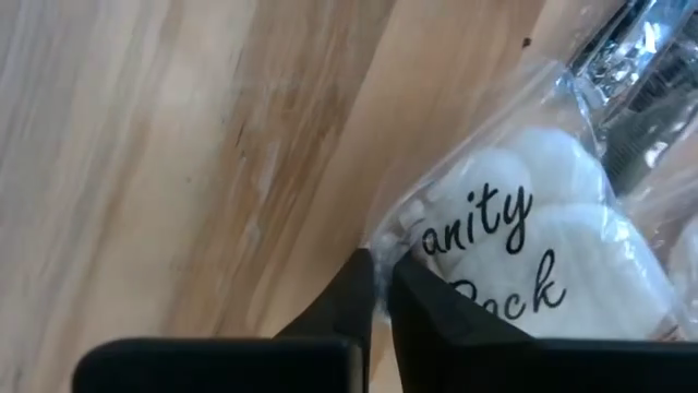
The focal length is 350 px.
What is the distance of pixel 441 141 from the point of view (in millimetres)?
111

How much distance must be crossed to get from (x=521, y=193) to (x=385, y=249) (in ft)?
0.138

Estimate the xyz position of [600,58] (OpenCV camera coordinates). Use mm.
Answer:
(79, -45, 110)

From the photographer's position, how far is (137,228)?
3.84 inches

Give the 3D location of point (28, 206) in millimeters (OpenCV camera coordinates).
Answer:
(-84, 2, 91)

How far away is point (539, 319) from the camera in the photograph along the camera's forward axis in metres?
0.103

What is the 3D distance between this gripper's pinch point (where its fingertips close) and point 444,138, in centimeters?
4.3

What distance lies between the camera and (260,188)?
10.2 centimetres

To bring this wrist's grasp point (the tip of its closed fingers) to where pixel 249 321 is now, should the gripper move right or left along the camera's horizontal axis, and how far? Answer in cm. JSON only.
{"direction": "left", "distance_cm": 4.2}

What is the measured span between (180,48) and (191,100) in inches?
0.52

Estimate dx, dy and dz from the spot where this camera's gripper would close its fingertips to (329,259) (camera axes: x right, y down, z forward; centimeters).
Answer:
(-1.7, 0.0, 0.2)

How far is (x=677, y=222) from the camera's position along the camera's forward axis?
12.7cm

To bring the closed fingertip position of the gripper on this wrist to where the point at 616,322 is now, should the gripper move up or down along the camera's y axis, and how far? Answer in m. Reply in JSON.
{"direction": "down", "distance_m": 0.018}

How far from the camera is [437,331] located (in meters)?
0.061

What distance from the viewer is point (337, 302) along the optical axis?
0.228ft

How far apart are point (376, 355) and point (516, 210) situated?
0.068m

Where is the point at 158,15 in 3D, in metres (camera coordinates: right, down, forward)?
(-0.048, -0.046, 0.088)

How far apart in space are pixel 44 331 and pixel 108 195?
0.044m

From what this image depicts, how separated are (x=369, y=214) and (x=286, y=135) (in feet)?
0.114

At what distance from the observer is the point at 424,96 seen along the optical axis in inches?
4.19

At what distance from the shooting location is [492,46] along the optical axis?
107mm

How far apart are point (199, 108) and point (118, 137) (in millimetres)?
22
